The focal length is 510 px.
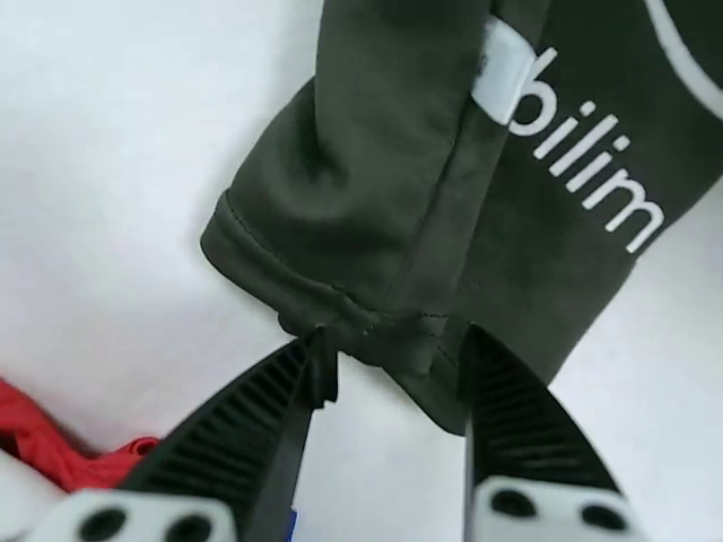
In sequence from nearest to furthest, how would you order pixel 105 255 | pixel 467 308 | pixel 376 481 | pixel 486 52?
pixel 486 52
pixel 467 308
pixel 105 255
pixel 376 481

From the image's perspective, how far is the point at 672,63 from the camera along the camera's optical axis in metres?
0.124

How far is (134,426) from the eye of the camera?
19.5cm

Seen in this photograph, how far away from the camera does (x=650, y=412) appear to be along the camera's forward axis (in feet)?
0.589

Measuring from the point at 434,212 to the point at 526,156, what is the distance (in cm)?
2.8

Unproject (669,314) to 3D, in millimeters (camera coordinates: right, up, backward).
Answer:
(100, -14, -166)

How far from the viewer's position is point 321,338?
0.125 m

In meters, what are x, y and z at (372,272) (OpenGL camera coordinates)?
(0.003, 0.000, -0.144)

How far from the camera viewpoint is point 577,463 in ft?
0.277

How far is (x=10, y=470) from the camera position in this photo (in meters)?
0.165

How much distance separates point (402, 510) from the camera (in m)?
0.202

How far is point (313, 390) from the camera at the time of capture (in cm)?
12.0

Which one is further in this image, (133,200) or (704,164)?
(133,200)

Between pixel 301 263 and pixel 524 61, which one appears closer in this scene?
pixel 524 61

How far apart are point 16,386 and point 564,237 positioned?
19.9 cm

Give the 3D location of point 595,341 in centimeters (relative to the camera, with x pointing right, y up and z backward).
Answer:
(7.8, -2.4, -17.1)

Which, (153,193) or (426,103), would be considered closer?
(426,103)

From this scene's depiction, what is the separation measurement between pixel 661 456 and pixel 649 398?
0.026 metres

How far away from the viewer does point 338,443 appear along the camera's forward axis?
7.59 inches

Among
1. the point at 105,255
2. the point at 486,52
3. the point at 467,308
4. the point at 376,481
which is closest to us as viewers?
the point at 486,52

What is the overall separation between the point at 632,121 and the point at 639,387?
9.6cm

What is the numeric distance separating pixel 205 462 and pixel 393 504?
135 mm

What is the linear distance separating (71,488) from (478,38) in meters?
0.189
